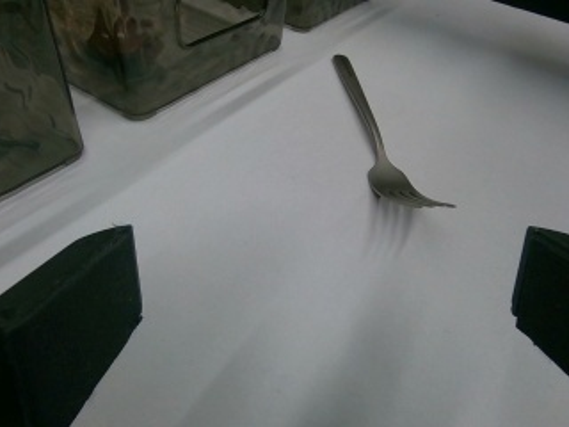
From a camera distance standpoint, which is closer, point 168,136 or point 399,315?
point 399,315

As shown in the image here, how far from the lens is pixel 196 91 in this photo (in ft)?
0.803

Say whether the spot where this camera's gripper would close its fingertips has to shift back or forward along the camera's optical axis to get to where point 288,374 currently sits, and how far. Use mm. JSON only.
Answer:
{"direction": "forward", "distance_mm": 21}

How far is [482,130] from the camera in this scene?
0.262 metres

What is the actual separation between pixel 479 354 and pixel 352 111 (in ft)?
0.544

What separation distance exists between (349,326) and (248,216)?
0.223ft

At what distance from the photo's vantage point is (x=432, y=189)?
21.3 centimetres

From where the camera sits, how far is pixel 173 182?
0.190 m

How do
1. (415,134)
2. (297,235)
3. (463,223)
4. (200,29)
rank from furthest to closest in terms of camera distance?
(200,29) → (415,134) → (463,223) → (297,235)

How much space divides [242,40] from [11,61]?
0.148 meters

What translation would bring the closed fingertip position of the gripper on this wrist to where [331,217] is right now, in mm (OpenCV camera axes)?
(11, -5, 74)

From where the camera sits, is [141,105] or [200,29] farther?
[200,29]

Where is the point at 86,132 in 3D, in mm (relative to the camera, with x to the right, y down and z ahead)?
(-105, -43, 205)

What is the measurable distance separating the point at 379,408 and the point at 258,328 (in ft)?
0.165

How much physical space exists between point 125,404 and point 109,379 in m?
0.010

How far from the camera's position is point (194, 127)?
221 millimetres

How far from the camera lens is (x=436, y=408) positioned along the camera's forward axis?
133mm

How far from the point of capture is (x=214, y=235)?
0.560 feet

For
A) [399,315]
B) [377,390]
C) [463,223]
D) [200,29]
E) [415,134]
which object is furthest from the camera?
[200,29]

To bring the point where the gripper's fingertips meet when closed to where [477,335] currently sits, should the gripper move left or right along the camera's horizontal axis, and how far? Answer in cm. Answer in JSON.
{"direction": "right", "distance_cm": 6.7}

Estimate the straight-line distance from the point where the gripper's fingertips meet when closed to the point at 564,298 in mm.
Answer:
59

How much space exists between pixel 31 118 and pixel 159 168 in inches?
2.23

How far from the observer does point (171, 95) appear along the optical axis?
0.226 meters

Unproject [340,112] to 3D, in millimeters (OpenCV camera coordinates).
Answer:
(37, -66, 252)

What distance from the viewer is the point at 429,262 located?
0.177 metres

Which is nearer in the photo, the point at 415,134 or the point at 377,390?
the point at 377,390

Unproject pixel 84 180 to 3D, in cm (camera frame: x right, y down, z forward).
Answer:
(-9.4, -1.5, 18.2)
